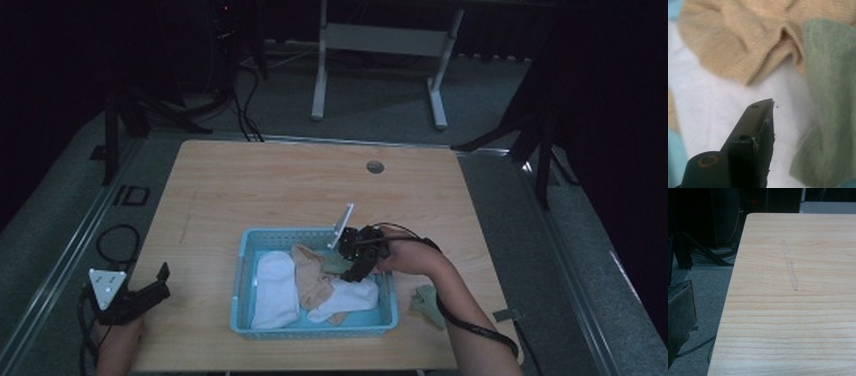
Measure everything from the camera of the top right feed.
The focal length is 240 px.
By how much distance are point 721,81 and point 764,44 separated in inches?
1.24

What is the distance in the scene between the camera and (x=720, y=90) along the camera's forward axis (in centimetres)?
13.9

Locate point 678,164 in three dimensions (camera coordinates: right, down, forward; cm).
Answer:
(-5.4, 4.7, 16.7)

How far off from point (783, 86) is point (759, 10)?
0.047 m

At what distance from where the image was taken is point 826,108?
0.104 metres

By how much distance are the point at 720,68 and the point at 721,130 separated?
33 mm

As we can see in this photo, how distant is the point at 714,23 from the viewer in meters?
0.147

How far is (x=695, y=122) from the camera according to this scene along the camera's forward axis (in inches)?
5.54

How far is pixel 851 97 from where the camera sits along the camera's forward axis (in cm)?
11.4

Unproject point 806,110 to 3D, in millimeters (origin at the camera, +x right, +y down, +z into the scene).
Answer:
(26, 9, 138)

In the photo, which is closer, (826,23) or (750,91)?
(826,23)

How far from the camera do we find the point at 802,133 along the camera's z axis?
0.136m

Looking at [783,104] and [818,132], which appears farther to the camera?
[783,104]

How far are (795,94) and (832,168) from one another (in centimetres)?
4.8

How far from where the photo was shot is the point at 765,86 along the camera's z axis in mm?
137

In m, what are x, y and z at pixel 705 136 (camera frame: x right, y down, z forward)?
(-0.030, 0.024, 0.138)

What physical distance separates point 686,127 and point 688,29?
0.055 m

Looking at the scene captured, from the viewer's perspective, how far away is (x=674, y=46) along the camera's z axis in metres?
0.153

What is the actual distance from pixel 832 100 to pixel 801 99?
0.117 feet

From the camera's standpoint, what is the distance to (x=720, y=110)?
13.8cm

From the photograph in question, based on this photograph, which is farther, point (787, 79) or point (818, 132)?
point (787, 79)
